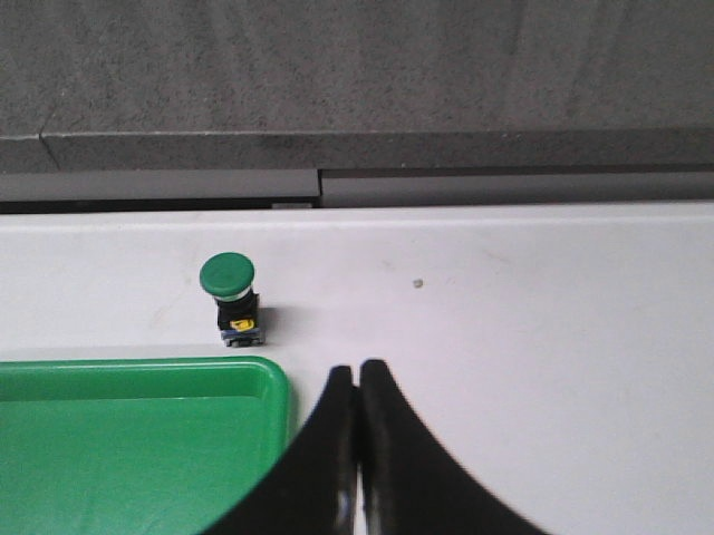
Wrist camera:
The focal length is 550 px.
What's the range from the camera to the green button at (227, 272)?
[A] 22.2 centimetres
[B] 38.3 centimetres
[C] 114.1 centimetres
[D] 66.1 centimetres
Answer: B
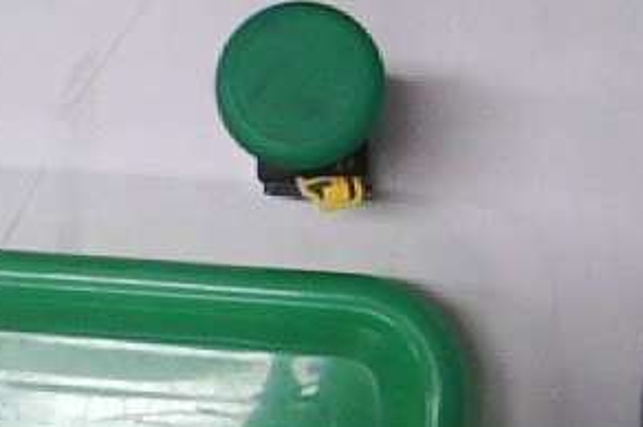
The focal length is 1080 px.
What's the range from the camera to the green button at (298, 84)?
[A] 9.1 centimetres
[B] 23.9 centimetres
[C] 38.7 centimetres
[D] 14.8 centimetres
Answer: B
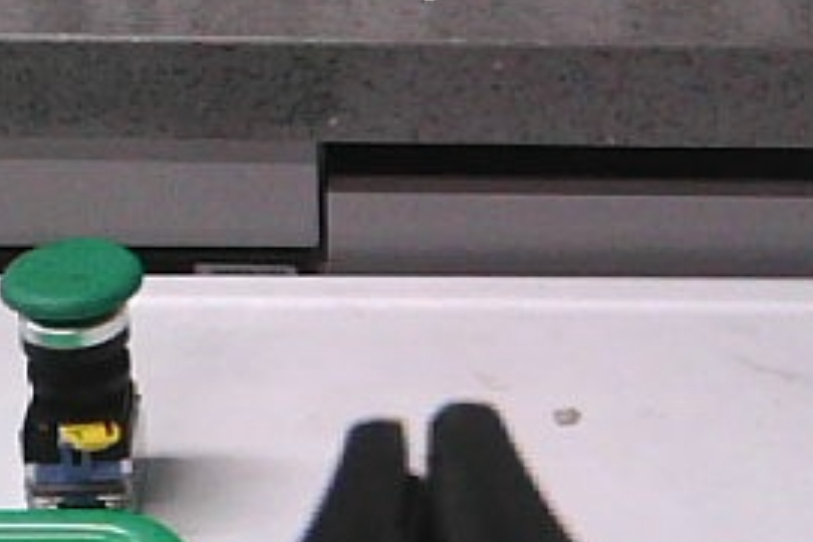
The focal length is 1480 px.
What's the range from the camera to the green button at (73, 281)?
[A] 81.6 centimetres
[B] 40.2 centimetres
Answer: B
